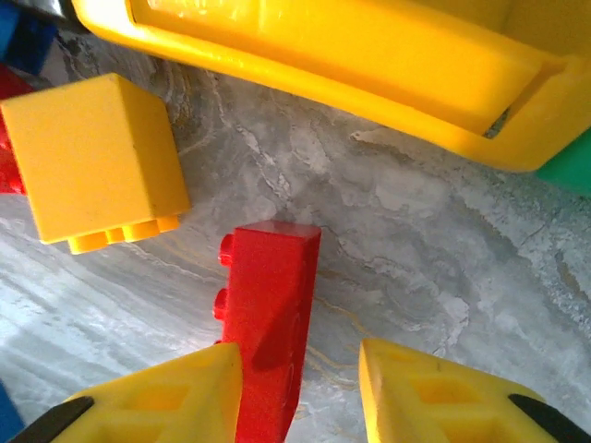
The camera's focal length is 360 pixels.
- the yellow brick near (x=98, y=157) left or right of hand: Left.
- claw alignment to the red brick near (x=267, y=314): Left by 9 mm, up by 8 mm.
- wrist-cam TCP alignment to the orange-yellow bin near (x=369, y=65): Right by 16 mm, up by 69 mm.
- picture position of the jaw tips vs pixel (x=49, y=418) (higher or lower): Higher.
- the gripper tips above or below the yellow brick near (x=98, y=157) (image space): Below.
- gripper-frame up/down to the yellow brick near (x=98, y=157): Up by 48 mm.
